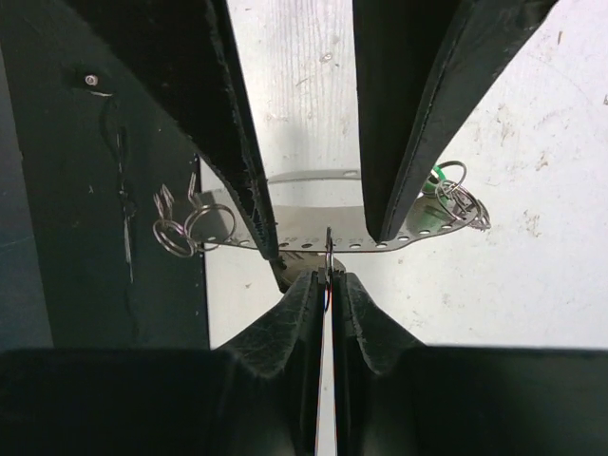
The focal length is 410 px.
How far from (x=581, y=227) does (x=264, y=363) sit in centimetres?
51.0

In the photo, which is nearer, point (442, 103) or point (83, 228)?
point (442, 103)

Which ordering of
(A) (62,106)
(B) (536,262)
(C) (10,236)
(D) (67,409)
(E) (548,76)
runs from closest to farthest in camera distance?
(D) (67,409) → (A) (62,106) → (C) (10,236) → (E) (548,76) → (B) (536,262)

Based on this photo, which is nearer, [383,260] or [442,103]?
[442,103]

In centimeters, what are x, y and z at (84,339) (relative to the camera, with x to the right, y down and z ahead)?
(-19.7, 10.1, 38.5)

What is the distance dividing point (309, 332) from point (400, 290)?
35.0 cm

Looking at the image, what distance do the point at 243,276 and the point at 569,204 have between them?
36.9 cm

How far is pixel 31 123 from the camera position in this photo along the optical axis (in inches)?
13.02

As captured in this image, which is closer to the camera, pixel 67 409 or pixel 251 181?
pixel 67 409

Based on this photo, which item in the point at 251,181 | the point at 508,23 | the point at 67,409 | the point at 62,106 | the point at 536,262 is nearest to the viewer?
the point at 67,409

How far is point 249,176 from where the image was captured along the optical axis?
88mm

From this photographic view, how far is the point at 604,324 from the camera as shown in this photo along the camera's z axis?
0.506 metres

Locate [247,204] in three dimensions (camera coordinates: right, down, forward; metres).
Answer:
(-0.013, -0.005, 0.097)

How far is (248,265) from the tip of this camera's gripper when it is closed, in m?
0.254

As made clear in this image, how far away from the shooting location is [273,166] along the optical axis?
375mm

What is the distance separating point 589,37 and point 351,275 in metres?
0.432

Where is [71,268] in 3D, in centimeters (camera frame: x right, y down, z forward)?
(-19.8, 3.5, 36.6)

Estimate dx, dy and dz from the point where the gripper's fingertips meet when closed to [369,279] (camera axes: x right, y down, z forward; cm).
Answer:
(5.9, 3.6, 27.4)

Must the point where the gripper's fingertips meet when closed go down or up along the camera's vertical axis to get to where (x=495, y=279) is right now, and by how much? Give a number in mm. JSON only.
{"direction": "down", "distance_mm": 41}

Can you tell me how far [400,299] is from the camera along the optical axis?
438 mm

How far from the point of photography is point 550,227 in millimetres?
448

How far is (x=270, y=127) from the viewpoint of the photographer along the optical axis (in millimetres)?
365

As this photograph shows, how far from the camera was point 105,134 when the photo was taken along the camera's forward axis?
34.2 cm

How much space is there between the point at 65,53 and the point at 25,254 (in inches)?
6.51

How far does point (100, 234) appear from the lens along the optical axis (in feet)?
1.188

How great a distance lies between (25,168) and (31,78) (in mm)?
69

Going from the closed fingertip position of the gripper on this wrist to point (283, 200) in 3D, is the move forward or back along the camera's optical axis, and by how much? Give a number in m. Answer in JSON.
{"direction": "forward", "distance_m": 0.238}
